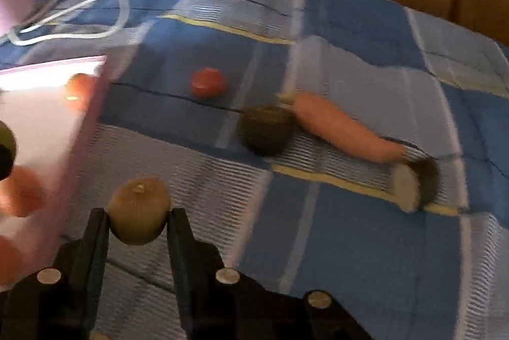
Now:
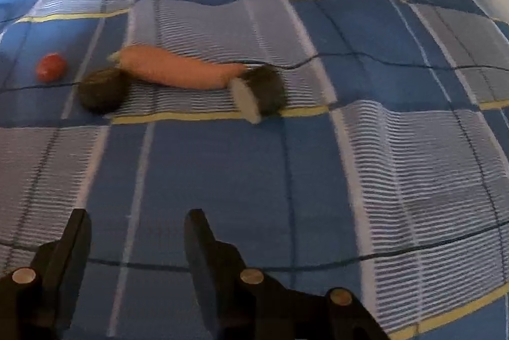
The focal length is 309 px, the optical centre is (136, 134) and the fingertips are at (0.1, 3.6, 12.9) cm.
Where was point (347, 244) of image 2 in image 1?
out of view
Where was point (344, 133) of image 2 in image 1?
[468, 241]
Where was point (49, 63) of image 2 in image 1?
[208, 79]
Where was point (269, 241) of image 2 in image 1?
[393, 330]
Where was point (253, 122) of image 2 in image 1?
[404, 210]
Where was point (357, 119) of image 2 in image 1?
[480, 231]
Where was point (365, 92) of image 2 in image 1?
[490, 204]
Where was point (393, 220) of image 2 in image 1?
[478, 331]
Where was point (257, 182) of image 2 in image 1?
[397, 271]
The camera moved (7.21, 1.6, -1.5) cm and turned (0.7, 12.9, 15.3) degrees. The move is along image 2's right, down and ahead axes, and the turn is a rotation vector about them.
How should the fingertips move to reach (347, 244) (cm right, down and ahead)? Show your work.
Match in image 1: out of view, so can't triangulate
Depth by eye ≈ 12.8 cm
Right of the camera ≈ 11.2 cm
Down from the camera ≈ 5.8 cm
Offset = (right, down, depth) − fingertips = (11.2, 5.8, 12.8) − (0.1, 3.6, 12.9) = (11.1, 2.2, -0.1) cm
Would the fingertips close on that exact spot? no
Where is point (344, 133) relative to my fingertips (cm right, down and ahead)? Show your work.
Match in image 1: (468, 241)
Lens distortion: too large to triangulate
Depth by eye ≈ 16.7 cm
Right of the camera ≈ 13.4 cm
Down from the camera ≈ -0.1 cm
Offset = (right, down, depth) − fingertips = (13.4, -0.1, 16.7) − (0.1, 3.6, 12.9) = (13.3, -3.7, 3.8) cm
Would the fingertips close on that exact spot? no
